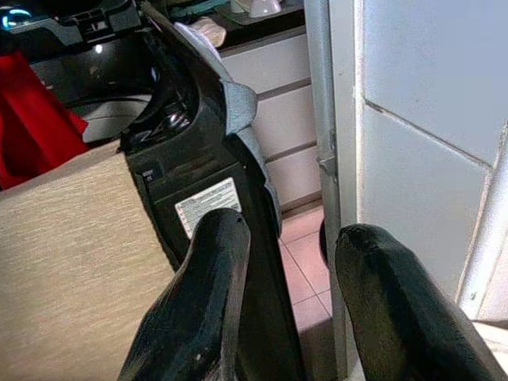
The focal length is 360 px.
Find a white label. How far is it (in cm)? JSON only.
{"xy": [221, 195], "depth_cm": 35.4}
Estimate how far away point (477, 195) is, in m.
0.197
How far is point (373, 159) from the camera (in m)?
0.285
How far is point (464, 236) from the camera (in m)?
0.221
